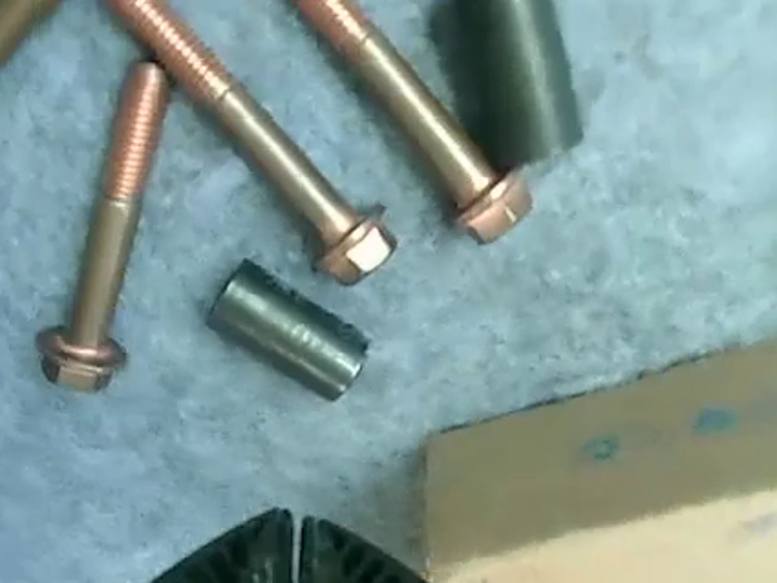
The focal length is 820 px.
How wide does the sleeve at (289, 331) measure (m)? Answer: approx. 0.016 m
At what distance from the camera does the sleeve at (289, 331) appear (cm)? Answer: approx. 17.6 cm
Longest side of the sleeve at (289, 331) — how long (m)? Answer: approx. 0.035 m
